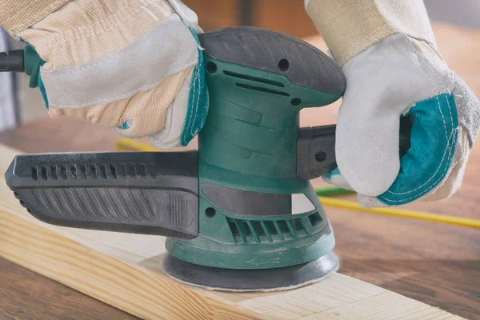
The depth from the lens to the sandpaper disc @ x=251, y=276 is 78.9 cm.
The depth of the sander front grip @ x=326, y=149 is 79.0 cm.
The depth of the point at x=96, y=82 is 73.0 cm.
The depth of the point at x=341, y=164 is 77.1 cm.
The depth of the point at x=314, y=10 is 84.2 cm.
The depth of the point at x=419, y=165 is 75.3 cm.
